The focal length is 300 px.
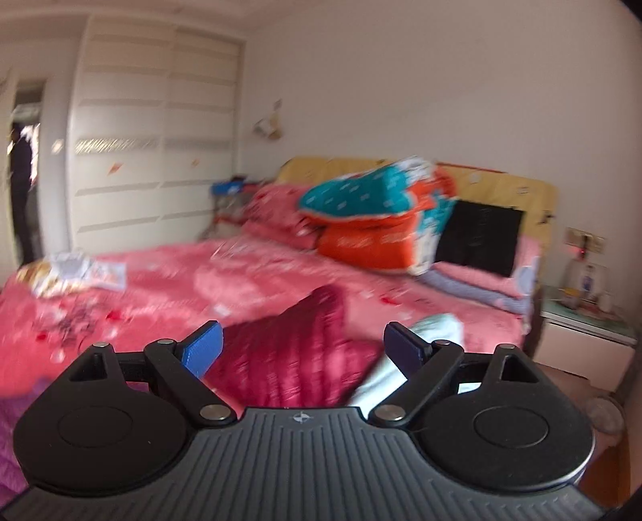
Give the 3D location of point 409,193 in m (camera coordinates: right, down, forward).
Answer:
(0.314, -0.231, 0.962)

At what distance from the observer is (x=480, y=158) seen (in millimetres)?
1242

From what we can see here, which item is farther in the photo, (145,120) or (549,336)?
(145,120)

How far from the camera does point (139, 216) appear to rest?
2.076 m

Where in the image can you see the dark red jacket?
[297, 349]

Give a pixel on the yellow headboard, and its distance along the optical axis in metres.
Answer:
(502, 184), 1.122 metres

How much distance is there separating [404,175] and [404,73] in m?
0.923

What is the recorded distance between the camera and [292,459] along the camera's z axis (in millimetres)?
47

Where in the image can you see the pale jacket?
(425, 337)

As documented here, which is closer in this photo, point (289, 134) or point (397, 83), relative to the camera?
point (397, 83)

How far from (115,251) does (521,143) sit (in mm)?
2756

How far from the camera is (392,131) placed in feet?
5.056

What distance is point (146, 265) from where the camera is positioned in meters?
1.239

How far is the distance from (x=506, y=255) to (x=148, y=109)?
2516mm

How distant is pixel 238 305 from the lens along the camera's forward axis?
3.091 feet

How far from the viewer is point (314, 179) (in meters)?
1.877

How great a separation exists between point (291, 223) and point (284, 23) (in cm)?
182.7

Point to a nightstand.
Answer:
[582,333]

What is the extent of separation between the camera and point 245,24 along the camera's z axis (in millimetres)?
2006

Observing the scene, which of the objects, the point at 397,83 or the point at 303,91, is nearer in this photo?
the point at 397,83

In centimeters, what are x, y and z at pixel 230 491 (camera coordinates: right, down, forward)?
(-1.5, 3.9, 3.8)
